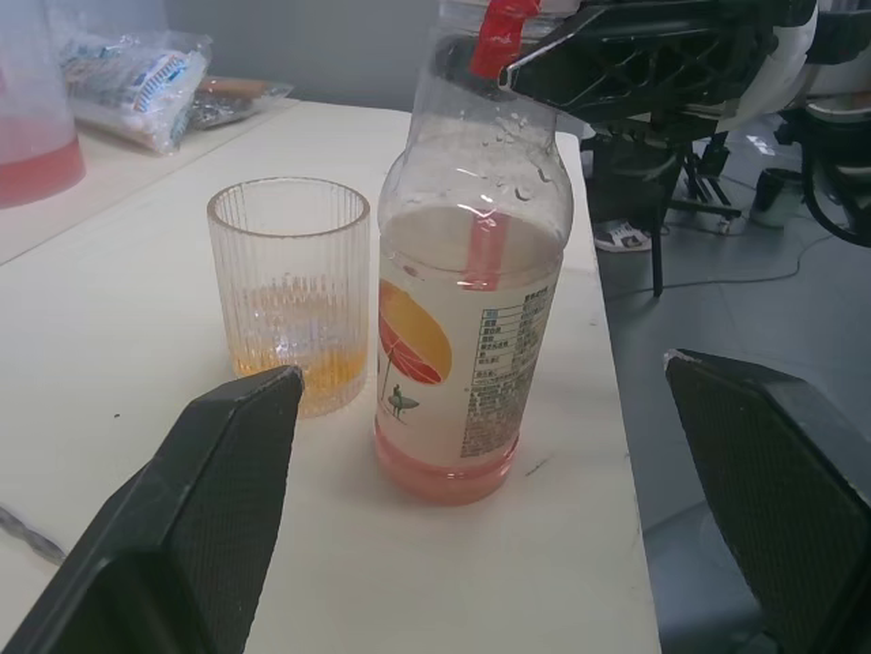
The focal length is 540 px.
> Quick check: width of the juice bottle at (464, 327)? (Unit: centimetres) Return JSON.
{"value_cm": 6.1}
